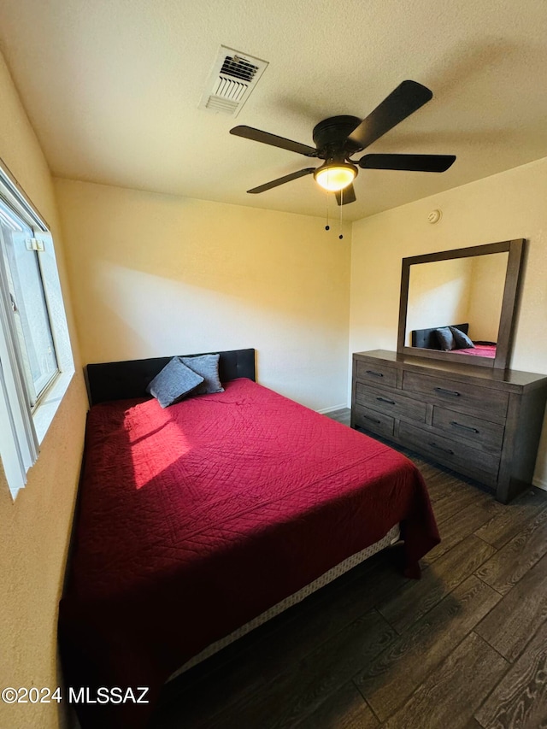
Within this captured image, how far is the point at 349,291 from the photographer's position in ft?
12.4

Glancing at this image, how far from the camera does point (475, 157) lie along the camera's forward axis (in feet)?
6.65

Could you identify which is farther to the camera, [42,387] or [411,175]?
[411,175]

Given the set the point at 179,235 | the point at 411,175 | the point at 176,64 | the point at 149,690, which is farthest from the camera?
the point at 179,235

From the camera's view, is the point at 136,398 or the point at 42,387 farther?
the point at 136,398

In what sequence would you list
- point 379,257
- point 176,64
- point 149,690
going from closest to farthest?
point 149,690 → point 176,64 → point 379,257

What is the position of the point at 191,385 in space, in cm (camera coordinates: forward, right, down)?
(252, -72, 19)

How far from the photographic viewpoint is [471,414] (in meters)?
2.22

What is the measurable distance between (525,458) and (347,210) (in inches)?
111

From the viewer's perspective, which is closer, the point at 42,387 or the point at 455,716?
the point at 455,716

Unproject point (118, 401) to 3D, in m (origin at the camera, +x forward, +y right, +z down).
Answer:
(2.59, -1.40, 0.33)

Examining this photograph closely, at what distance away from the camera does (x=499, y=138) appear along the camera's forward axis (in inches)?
70.5

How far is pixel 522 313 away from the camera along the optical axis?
89.7 inches

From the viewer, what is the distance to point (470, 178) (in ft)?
7.77

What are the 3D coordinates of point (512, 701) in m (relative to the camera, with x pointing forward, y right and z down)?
(1.09, 0.90, 1.28)

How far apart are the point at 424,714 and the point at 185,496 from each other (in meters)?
1.21

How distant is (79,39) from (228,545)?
6.44 ft

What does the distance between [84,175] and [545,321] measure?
3.69 m

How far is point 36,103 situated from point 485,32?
78.2 inches

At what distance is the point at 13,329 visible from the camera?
3.07 feet

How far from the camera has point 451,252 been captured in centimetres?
264

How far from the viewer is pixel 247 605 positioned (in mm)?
1069

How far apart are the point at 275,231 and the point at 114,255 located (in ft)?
5.38
